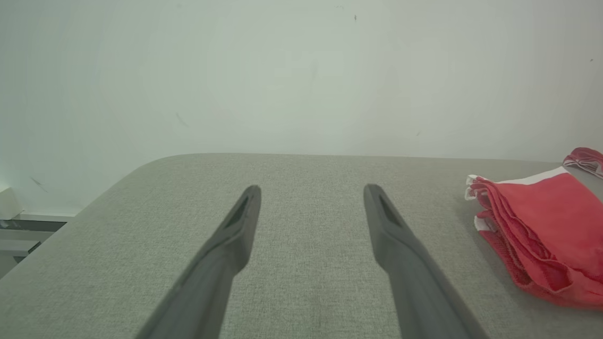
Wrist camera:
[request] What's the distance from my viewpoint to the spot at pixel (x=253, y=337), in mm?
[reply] ~188 millimeters.
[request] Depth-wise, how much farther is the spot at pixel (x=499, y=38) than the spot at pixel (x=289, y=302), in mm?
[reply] ~345 millimeters.
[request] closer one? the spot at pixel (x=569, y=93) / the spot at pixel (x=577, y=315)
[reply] The spot at pixel (x=577, y=315).
